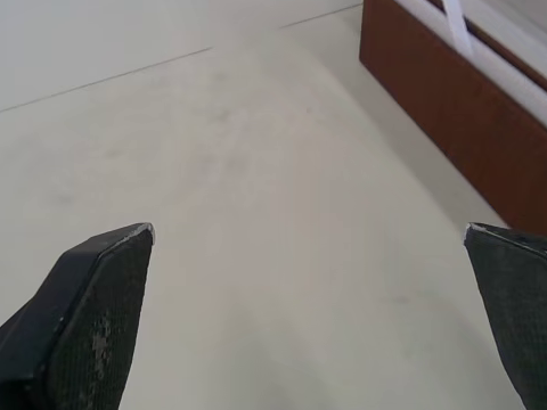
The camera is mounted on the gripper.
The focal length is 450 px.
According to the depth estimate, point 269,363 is 16.0 cm from the camera.
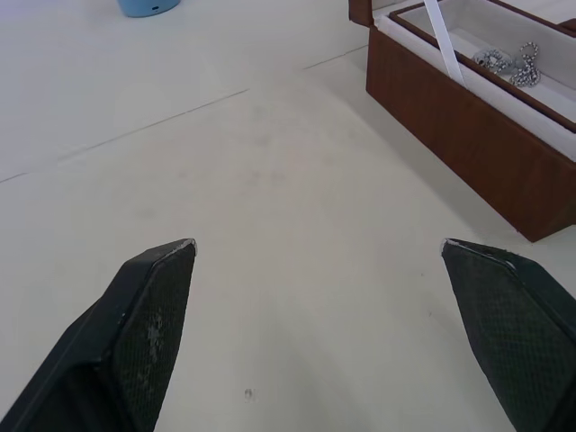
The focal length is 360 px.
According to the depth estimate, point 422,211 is 20.1 cm from the camera.
